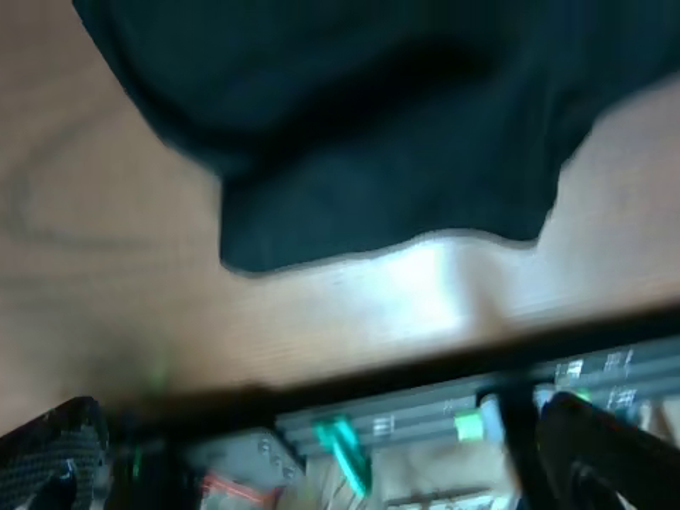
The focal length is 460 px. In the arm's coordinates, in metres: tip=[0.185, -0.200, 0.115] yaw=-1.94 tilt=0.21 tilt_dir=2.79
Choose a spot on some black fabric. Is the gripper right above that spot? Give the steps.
Black fabric: at (384, 119)
Where the gripper would land: (322, 164)
Offset right in the picture ≈ 0.025 m
Offset up in the picture ≈ 0.015 m
Picture right, in the arm's axes = (cos(yaw), sin(yaw)) = (cos(-1.94), sin(-1.94)) = (-0.361, -0.933)
Picture up, in the arm's axes = (-sin(yaw), cos(yaw)) = (0.933, -0.361)
Move = offset right * picture right + offset up * picture up = 0.025 * (-0.361, -0.933) + 0.015 * (0.933, -0.361) = (0.005, -0.029) m
Goal = tip + move = (0.185, -0.200) + (0.005, -0.029) = (0.190, -0.229) m
Length of the move = sqrt(0.005^2 + (-0.029)^2) = 0.029 m
Lined up (within 0.02 m)? 0.029 >= 0.02, so no
